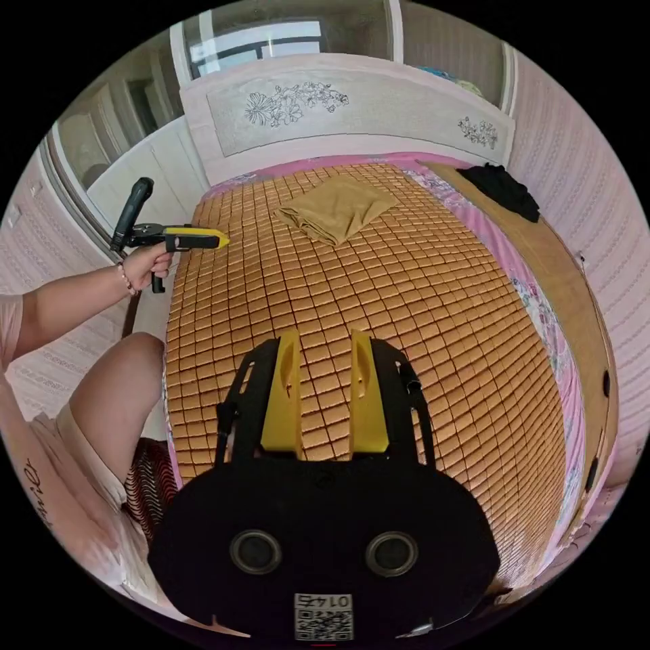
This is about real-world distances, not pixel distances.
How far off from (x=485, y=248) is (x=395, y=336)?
392mm

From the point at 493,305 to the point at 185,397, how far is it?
0.608 metres

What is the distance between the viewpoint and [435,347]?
0.904 ft

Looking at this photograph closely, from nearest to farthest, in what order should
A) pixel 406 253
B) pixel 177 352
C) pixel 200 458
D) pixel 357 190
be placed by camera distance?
pixel 200 458, pixel 177 352, pixel 406 253, pixel 357 190

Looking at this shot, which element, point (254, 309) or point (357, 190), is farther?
point (357, 190)

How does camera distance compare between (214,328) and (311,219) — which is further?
(311,219)

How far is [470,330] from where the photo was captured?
283 millimetres

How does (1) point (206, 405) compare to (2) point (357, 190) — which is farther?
(2) point (357, 190)

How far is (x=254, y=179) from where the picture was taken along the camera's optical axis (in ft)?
1.715

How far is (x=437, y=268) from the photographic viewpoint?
33.5 cm

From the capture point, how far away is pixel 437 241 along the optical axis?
36.9cm

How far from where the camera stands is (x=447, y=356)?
10.58 inches

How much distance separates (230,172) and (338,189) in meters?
0.490

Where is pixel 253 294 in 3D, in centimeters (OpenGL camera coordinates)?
(-13.2, 6.7, -32.1)

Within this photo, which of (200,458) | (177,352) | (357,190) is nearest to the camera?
(200,458)

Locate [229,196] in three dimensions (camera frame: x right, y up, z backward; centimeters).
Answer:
(-33.0, 45.7, -48.9)

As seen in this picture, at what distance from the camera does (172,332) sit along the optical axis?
0.300 m

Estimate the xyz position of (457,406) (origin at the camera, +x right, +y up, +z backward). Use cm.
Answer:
(20.0, -11.4, -23.9)

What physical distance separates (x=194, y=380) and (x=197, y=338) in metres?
0.074

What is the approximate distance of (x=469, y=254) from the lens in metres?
0.354

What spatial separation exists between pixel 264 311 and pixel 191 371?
6.51 inches

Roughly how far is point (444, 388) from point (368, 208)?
1.423 feet

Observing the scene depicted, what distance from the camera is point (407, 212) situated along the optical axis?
16.05 inches
